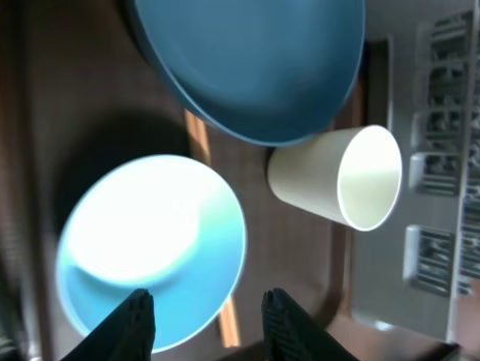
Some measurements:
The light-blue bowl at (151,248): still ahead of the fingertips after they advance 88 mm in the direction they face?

yes

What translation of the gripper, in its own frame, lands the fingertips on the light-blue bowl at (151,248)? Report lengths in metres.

0.039 m to the left; 0.074 m down; 0.126 m forward.

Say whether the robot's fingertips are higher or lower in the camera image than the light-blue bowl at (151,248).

Lower.

